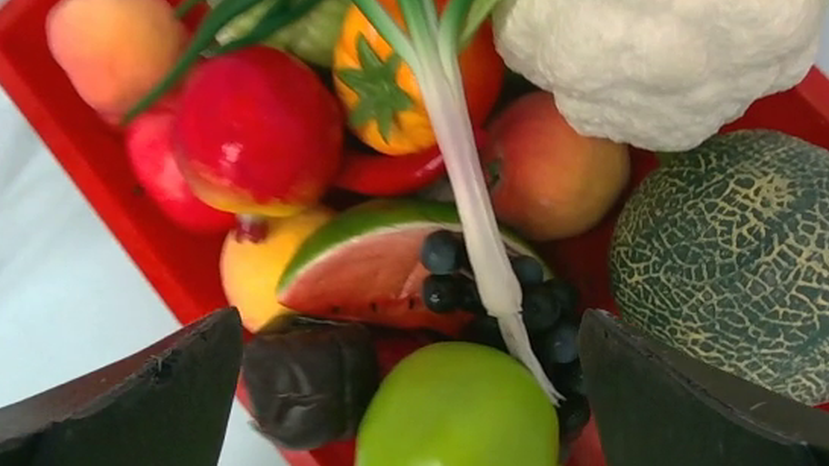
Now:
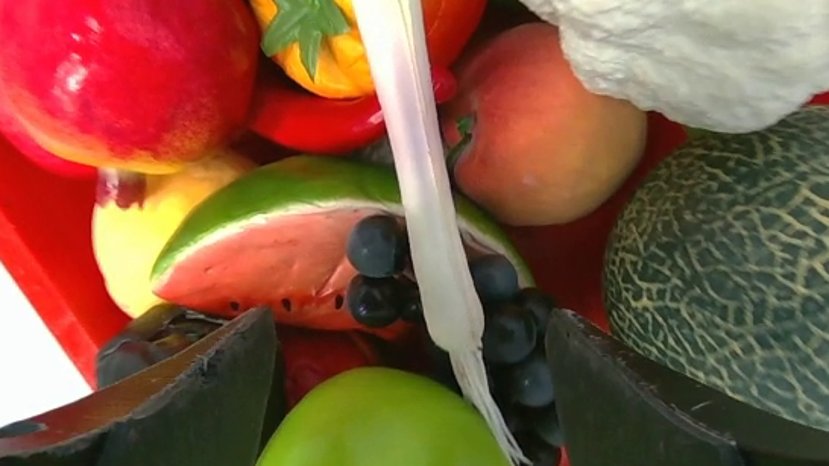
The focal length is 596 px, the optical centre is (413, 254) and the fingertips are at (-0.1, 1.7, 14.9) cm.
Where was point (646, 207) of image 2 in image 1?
[631, 212]
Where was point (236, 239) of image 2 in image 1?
[339, 255]
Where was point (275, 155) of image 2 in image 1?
[356, 201]
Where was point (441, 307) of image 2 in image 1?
[491, 285]
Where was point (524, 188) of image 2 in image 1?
[542, 209]
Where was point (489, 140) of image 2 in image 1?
[513, 175]
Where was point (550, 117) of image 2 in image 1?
[555, 155]
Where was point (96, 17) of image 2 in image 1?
[248, 111]
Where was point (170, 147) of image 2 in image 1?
[293, 195]
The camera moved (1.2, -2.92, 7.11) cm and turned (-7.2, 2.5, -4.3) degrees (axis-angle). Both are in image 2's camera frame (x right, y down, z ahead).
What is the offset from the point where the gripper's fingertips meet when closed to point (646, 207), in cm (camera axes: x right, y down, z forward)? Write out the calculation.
Match in image 1: (631, 212)
Lens distortion: small
Without the rotation = (631, 212) rotated by (7.2, -2.5, 4.3) degrees = (610, 153)
Parallax in y = 153 - 207 = -54 px
Pixels from centre = 153 - 254 = -101 px
Depth = (focal length * move down - pixels from centre * move ahead) / parallax = (596 * (-2.92) - (-101) * 7.11) / (-54) = (-1740.32 - (-718.11)) / (-54) = -1022.21 / (-54) = 18.9 cm
Right of the camera = (x - centre x) * depth / focal length = (646 - 413) * 18.9 / 596 = 7.4 cm
Down from the camera = (y - centre y) * depth / focal length = (207 - 254) * 18.9 / 596 = -1.5 cm
Offset = (right, down, depth) - fingertips = (7.4, -1.5, 18.9) - (-0.1, 1.7, 14.9) = (7.5, -3.2, 4.0) cm
Between the fingers? no
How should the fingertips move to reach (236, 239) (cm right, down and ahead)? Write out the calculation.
Match in image 1: (339, 255)
Lens distortion: small
Without the rotation = (339, 255) rotated by (7.2, -2.5, 4.3) degrees = (315, 173)
Parallax in x = 315 - 236 = 79 px
Pixels from centre = 315 - 413 = -98 px
Depth = (focal length * move right - pixels from centre * move ahead) / parallax = (596 * 1.2 - (-98) * 7.11) / 79 = (715.2 - (-696.78)) / 79 = 1411.98 / 79 = 17.9 cm
Right of the camera = (x - centre x) * depth / focal length = (236 - 413) * 17.9 / 596 = -5.3 cm
Down from the camera = (y - centre y) * depth / focal length = (239 - 254) * 17.9 / 596 = -0.5 cm
Offset = (right, down, depth) - fingertips = (-5.3, -0.5, 17.9) - (-0.1, 1.7, 14.9) = (-5.2, -2.2, 3.0) cm
Between the fingers? no
